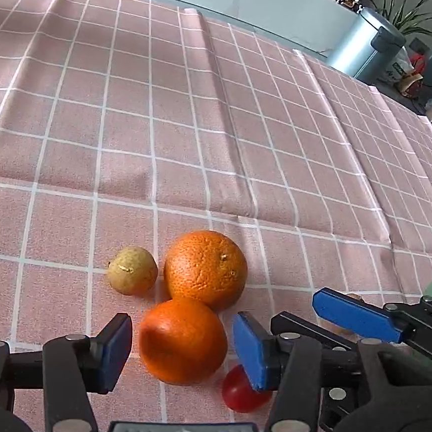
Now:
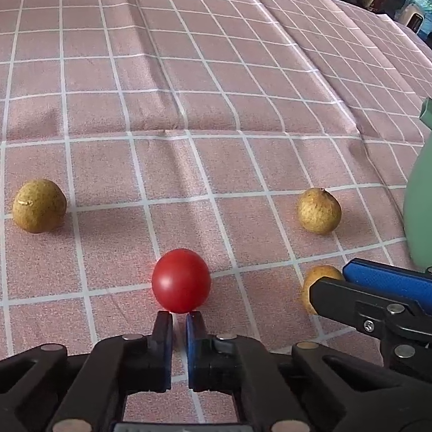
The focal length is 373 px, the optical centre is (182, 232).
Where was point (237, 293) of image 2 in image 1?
hidden
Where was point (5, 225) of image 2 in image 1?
[92, 278]
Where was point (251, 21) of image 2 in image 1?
[314, 113]
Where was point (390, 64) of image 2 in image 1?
[424, 172]
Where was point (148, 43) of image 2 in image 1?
[228, 121]
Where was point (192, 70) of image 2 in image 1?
[264, 158]
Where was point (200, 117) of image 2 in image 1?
[268, 209]
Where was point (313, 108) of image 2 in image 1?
[356, 213]
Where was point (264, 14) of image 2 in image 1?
[325, 107]
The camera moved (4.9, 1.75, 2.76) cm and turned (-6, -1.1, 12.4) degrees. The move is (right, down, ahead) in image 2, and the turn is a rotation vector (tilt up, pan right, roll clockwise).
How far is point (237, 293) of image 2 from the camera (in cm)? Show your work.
In image 1: hidden, so can't triangulate
Depth by eye ≈ 18.6 cm
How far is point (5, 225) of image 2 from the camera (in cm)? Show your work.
In image 1: (92, 278)
Lens distortion: too large to triangulate
Depth by eye ≈ 17.3 cm
